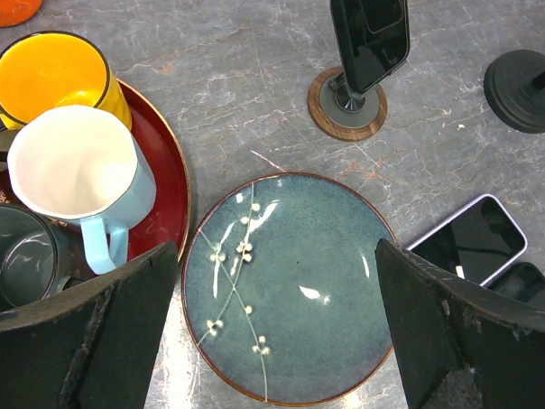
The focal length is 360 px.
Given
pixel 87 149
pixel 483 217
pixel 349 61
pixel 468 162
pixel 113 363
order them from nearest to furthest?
pixel 113 363, pixel 87 149, pixel 349 61, pixel 483 217, pixel 468 162

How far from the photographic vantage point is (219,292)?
1.079 ft

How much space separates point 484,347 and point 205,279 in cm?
27.9

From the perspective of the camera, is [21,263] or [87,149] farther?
[21,263]

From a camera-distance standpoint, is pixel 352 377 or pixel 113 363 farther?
pixel 352 377

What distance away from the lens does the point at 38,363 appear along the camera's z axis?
0.214ft

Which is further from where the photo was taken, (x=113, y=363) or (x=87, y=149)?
(x=87, y=149)

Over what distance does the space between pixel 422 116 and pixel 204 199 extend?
0.892 ft

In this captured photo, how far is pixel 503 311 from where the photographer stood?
7.5 centimetres

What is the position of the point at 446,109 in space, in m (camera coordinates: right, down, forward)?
(0.211, -0.115, 0.422)

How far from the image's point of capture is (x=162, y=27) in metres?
0.405

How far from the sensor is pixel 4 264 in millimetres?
313

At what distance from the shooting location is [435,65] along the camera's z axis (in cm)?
43.6

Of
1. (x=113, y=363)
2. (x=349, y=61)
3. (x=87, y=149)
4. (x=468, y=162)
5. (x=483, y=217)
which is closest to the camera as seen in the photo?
(x=113, y=363)

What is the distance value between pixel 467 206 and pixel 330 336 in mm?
208

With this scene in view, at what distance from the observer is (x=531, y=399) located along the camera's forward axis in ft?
0.199

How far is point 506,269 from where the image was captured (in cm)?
37.7

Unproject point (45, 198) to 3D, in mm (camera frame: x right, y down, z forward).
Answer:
(-149, -4, 234)

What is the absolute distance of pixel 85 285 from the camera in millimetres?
98

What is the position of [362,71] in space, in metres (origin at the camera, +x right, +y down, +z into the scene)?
(0.081, -0.119, 0.316)

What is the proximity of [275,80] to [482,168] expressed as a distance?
0.263 meters

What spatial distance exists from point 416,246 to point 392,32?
0.686 feet

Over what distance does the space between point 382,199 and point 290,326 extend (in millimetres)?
166
